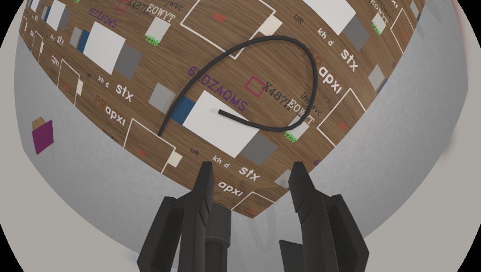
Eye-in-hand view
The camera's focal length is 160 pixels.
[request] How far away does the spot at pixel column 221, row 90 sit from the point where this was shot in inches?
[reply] 7.8
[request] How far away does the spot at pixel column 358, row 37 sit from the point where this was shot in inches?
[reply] 6.3
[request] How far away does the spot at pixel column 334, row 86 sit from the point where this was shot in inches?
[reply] 7.7
